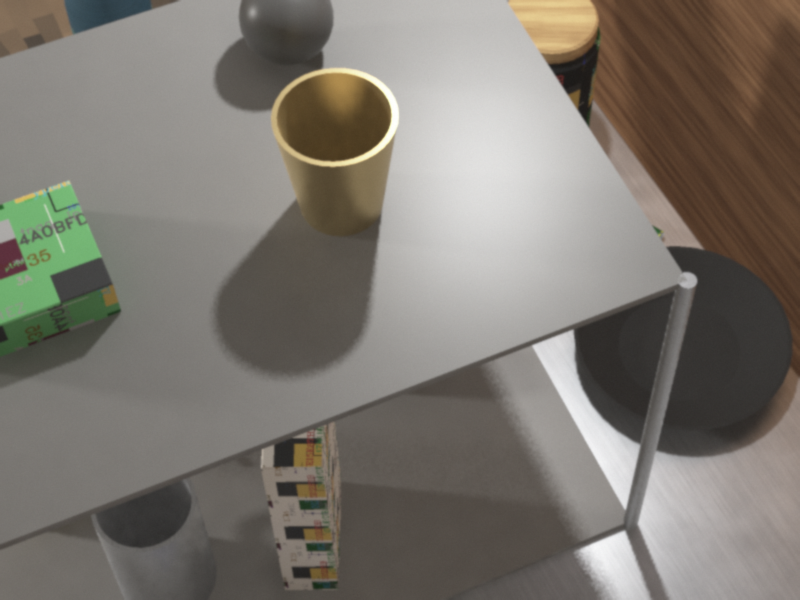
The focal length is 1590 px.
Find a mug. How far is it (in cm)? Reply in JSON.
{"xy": [167, 561], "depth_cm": 102.0}
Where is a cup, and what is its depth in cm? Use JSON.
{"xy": [335, 133], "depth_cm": 89.7}
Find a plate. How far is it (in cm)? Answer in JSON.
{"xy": [714, 352], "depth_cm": 120.8}
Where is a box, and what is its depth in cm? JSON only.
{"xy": [305, 507], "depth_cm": 99.7}
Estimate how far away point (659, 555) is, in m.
1.12
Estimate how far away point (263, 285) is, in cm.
88.0
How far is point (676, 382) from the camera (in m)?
1.19
